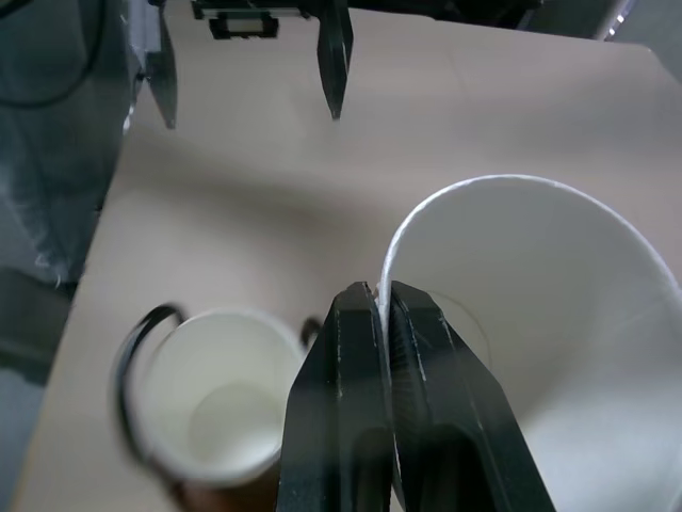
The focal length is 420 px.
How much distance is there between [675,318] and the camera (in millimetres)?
88

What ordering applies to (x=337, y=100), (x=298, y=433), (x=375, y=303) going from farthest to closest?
(x=337, y=100) > (x=375, y=303) > (x=298, y=433)

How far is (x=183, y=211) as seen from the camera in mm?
362

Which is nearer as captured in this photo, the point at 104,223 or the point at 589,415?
the point at 589,415

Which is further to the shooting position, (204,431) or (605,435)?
(204,431)

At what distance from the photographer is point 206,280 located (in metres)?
0.328

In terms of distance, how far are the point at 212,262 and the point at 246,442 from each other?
141 mm

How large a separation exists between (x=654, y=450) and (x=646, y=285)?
0.112 ft

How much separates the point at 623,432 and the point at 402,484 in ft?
0.200

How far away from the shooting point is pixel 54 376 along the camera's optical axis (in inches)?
10.68

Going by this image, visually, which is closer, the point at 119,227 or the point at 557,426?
the point at 557,426

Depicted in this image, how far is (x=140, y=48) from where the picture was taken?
17.6 cm

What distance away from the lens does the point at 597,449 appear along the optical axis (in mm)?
98

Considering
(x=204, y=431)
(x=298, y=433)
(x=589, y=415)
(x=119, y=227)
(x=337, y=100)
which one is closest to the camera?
(x=298, y=433)

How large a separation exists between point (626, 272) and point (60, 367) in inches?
12.34

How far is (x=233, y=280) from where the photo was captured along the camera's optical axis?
33.2 centimetres

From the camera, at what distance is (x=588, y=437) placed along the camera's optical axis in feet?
0.335

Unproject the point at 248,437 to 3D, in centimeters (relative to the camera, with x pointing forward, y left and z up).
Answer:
(26.5, 5.4, -11.5)

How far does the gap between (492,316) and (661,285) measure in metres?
0.053

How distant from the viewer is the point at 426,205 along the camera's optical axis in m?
0.088

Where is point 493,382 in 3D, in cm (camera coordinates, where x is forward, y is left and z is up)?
(6.3, -2.4, -1.9)

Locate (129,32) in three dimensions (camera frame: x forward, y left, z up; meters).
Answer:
(0.179, 0.088, 0.096)

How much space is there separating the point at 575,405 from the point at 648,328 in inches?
1.17
